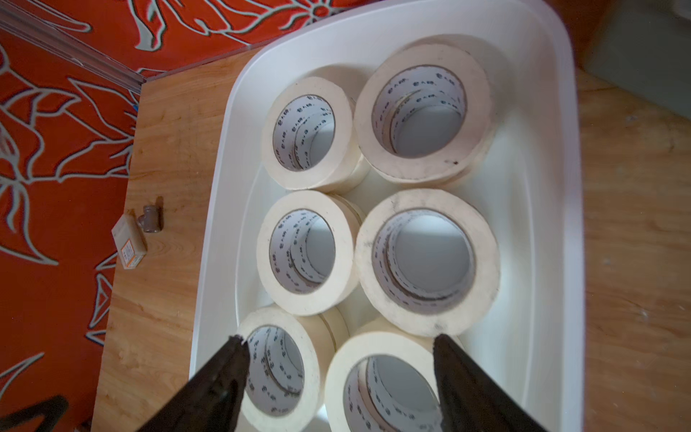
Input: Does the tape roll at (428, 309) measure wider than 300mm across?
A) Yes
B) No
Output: B
